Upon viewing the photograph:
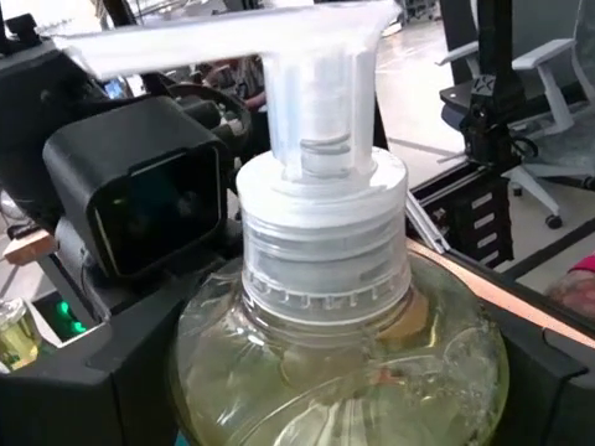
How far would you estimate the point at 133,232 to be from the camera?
0.445ft

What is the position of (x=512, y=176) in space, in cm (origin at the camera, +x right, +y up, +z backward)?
(122.6, 26.5, -233.0)

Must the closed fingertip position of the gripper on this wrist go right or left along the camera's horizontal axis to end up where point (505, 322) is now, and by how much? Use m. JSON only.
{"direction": "right", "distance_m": 0.034}

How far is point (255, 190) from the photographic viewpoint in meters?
0.073

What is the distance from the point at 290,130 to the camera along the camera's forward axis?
0.069 metres

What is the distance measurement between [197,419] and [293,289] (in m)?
0.029

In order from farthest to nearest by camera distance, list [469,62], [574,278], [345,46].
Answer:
1. [469,62]
2. [574,278]
3. [345,46]

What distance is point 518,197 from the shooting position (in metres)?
2.285

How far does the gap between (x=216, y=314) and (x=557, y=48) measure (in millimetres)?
2045

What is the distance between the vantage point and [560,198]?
212.9 centimetres

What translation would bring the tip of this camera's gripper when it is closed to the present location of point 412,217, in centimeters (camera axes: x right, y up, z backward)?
(18.0, 2.9, -55.3)

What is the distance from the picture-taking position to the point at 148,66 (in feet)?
0.205

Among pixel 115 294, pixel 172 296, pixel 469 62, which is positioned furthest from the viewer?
pixel 469 62

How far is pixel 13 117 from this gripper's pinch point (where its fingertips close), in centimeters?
14.5

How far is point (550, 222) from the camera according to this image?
6.552ft

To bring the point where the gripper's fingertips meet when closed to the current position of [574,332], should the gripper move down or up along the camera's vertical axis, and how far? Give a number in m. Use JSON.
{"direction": "down", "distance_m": 0.097}

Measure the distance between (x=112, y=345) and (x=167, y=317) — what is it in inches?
0.63

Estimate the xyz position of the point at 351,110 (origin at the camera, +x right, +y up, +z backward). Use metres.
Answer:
(0.009, 0.019, -0.068)

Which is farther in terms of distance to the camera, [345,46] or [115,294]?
[115,294]

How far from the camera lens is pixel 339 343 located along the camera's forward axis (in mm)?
70

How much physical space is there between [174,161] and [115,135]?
0.078 ft

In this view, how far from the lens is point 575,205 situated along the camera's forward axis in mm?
2044

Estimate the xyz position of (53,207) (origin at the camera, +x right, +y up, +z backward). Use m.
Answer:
(-0.110, 0.007, -0.177)

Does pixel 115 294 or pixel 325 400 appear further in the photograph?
pixel 115 294

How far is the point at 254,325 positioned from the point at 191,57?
4.8cm
